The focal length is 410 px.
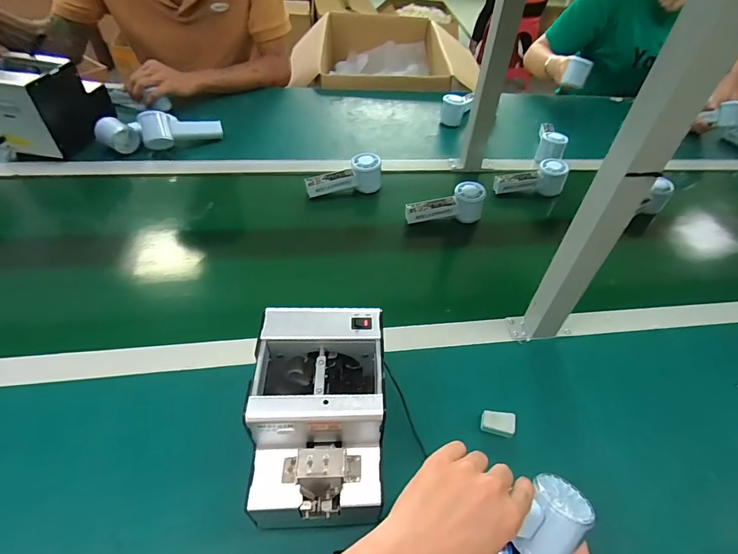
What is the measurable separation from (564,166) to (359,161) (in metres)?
0.422

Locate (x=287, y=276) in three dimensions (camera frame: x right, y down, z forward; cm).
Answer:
(-22.7, -0.1, 120.4)

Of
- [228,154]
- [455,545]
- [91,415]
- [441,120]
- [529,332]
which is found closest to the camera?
[455,545]

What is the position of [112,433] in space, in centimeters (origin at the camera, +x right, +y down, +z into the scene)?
(-29.0, 17.9, 49.8)

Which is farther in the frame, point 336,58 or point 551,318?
point 336,58

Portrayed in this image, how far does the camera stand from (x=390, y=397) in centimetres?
51.3

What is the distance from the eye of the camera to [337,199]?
84.9cm

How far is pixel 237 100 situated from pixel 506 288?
83.8 cm

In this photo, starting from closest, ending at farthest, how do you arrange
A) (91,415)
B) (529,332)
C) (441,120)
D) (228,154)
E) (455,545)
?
(455,545) < (91,415) < (529,332) < (228,154) < (441,120)

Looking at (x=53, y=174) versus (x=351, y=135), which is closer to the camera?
(x=53, y=174)

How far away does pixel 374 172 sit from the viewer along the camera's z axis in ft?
2.649

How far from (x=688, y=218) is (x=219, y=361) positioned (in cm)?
176.9

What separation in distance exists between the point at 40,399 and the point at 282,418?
349 millimetres

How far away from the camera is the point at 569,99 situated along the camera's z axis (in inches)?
42.89

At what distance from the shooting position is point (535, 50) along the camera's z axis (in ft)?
3.965

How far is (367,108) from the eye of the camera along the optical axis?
1.054 m

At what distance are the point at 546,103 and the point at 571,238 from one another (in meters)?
0.829

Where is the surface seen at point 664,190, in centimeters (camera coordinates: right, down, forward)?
(60.3, -17.6, 79.2)

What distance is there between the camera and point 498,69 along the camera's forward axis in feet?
2.429

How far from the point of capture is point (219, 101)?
1.053m

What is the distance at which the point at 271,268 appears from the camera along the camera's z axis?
1219mm

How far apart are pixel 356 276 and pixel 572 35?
93.7cm

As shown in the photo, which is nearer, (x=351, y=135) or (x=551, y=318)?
(x=551, y=318)
